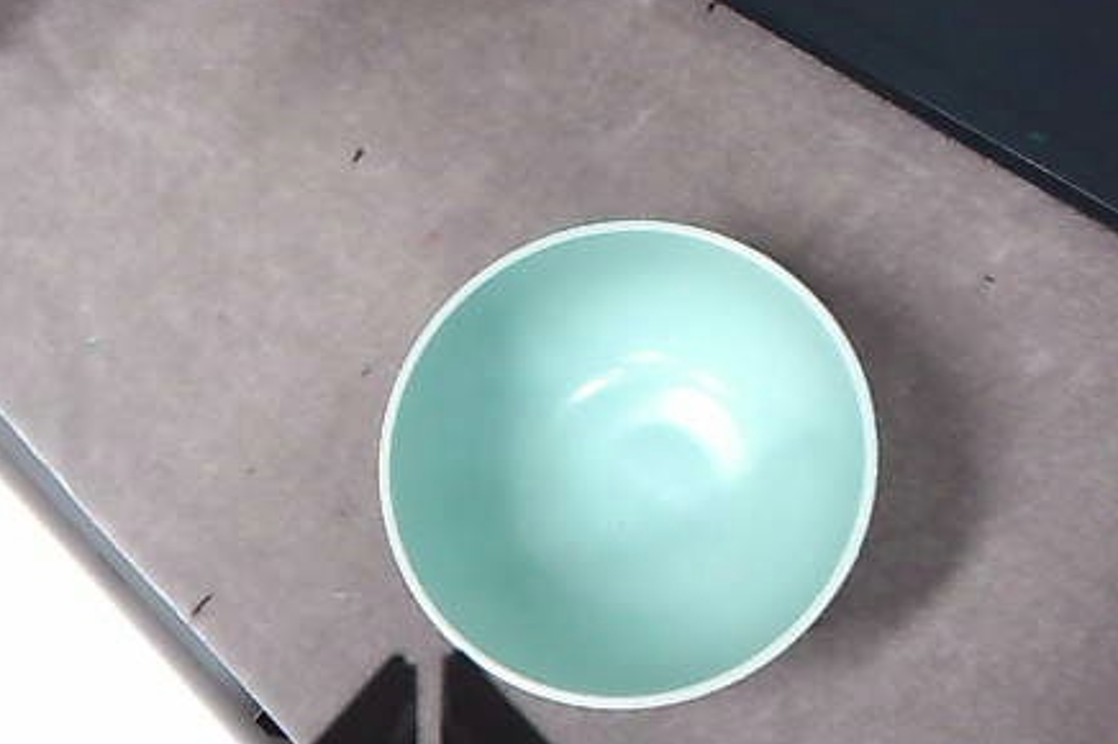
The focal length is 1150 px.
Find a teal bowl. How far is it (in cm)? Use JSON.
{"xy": [626, 442], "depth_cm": 33.4}
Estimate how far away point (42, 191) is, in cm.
43.7
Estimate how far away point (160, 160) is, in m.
0.421
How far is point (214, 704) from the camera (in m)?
0.360
